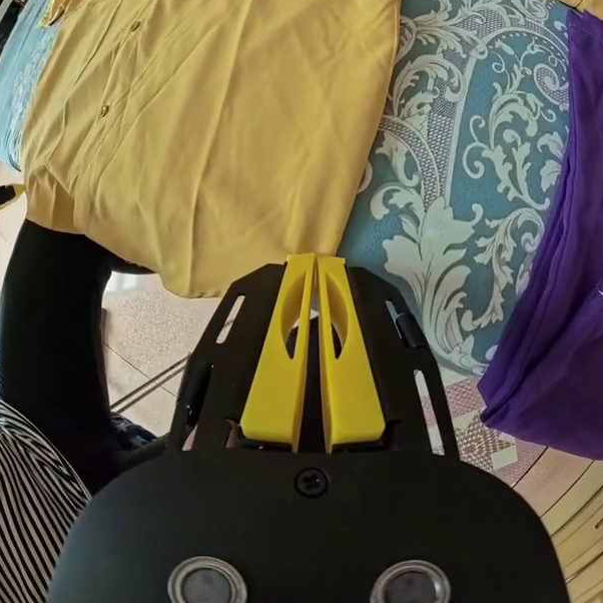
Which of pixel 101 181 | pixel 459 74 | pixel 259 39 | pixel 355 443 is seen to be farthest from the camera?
pixel 101 181

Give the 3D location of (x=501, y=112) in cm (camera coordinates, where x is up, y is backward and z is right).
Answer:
(13.8, -14.8, 15.2)

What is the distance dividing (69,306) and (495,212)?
49.0 centimetres

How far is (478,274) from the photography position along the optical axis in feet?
0.58

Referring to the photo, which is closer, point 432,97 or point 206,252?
point 432,97

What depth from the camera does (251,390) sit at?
0.07 metres

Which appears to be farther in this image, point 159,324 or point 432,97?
point 159,324

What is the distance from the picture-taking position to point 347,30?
160 millimetres

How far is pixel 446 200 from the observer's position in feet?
0.57

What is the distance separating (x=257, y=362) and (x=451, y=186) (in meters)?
0.18

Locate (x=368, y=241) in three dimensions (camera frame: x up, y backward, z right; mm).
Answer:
(42, -194, 47)

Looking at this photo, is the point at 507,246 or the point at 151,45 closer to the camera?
the point at 507,246

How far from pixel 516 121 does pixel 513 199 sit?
0.06m

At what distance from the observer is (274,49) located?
17.7 cm

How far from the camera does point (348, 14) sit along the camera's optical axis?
6.06 inches

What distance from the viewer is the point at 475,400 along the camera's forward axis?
75.0 cm

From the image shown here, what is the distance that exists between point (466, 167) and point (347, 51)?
132mm

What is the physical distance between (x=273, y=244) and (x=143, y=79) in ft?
0.82

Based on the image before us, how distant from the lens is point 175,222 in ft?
0.75

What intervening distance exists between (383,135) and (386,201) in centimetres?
5.1

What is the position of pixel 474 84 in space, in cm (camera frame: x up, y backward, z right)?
(16.2, -14.8, 13.3)

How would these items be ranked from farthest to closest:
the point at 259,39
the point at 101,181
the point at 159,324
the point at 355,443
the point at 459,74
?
the point at 159,324 > the point at 101,181 > the point at 259,39 > the point at 459,74 > the point at 355,443

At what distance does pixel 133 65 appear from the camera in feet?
0.71
